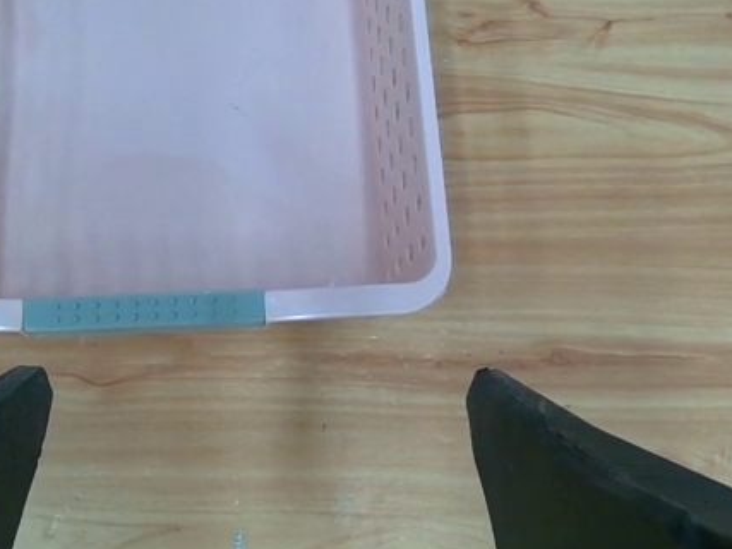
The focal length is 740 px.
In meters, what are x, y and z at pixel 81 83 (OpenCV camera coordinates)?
(-0.135, -0.091, 0.338)

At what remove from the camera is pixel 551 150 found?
1.217 feet

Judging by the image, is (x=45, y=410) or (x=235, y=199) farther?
(x=235, y=199)

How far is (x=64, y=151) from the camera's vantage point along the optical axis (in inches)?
12.93

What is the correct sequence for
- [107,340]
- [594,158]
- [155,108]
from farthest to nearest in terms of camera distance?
[594,158], [155,108], [107,340]

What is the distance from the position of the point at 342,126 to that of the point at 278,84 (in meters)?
0.04

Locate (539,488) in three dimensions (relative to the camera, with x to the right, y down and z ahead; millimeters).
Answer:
(25, 31, 111)

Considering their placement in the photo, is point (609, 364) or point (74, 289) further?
point (609, 364)

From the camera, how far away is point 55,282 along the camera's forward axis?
31.2 cm

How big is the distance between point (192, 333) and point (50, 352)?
0.204 ft

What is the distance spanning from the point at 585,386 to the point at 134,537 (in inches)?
8.16

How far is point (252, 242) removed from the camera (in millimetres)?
332

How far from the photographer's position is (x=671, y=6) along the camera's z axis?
40.5 centimetres

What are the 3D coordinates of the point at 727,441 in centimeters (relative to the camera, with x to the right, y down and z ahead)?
(16.1, 7.5, 34.6)

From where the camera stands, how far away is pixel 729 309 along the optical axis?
0.36 m

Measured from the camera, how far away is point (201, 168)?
13.28 inches

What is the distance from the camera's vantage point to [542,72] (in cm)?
38.2

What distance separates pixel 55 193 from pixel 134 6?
0.338ft

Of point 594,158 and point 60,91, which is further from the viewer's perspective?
point 594,158

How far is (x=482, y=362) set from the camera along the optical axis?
33.7 centimetres

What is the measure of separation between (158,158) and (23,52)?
8.5 cm

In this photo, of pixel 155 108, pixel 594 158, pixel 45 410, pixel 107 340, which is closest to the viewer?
pixel 45 410

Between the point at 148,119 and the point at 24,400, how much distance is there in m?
0.23
